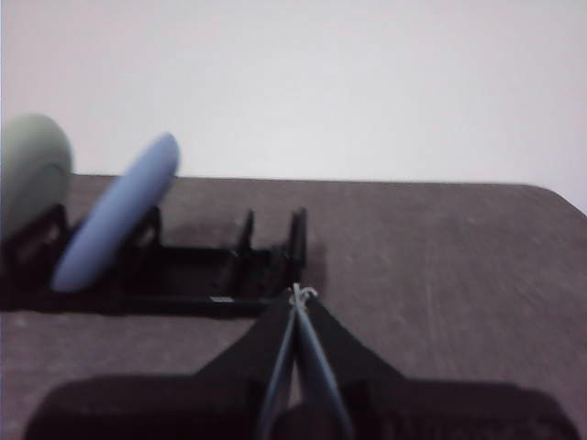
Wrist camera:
**Is the spot at (427,59) or is the blue plate at (115,215) the farther one from the camera? Answer in a sentence.**
I'd go with the spot at (427,59).

**Is the spot at (344,159) or is the spot at (64,376) the farther one from the camera? Answer in a sentence.**
I'd go with the spot at (344,159).

**Is the spot at (447,25) or is the spot at (121,268) the farther one from the camera? Answer in a sentence.**
I'd go with the spot at (447,25).

**Guess how far the spot at (451,73) is from the lens. Tell me briefly.**
About 711 mm from the camera.

